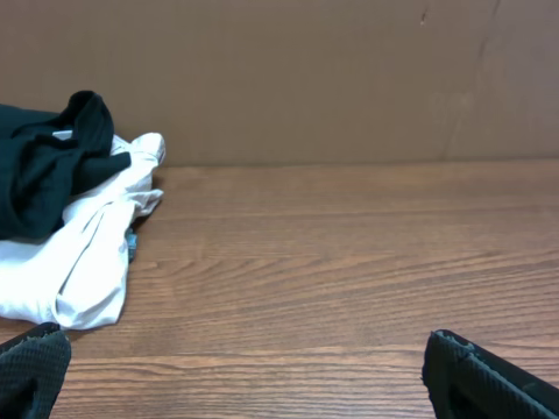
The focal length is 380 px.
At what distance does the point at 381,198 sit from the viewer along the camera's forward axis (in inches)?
21.05

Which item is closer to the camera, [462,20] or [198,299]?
[198,299]

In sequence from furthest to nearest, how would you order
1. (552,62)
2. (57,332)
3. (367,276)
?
1. (552,62)
2. (367,276)
3. (57,332)

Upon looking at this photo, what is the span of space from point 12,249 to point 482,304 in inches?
16.87

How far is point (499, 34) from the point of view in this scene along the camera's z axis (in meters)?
0.551

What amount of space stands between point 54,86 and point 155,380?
449mm

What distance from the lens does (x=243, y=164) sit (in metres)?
0.617

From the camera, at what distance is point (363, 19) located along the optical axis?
514 mm

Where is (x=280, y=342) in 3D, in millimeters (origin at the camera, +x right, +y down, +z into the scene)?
(0, 108, 308)

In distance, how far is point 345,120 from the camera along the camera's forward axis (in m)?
0.594

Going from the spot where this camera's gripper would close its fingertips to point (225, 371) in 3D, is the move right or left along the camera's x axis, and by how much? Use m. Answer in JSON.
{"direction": "left", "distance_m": 0.032}

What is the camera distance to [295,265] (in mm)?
396

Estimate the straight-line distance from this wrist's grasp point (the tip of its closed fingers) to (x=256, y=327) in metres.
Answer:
0.237

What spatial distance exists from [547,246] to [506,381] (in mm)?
459

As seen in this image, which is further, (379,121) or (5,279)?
(379,121)

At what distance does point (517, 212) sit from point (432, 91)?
0.210 meters

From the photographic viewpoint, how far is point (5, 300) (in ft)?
0.946

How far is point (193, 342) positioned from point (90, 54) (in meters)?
0.419

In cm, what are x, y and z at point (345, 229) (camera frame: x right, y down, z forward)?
(7.7, 2.4, 46.2)

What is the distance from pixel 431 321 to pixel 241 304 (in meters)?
0.166

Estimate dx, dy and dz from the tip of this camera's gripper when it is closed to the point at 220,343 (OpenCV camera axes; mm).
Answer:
(-39, 76, 210)

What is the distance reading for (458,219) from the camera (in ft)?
1.621

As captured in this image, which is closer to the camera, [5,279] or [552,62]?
[5,279]

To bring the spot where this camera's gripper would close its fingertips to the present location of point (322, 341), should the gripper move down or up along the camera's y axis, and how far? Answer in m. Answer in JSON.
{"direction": "down", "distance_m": 0.074}

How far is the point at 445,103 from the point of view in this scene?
599 mm

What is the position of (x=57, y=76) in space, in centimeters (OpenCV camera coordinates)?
(-31.2, -18.8, 50.4)

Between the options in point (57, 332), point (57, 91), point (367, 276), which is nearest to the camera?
point (57, 332)
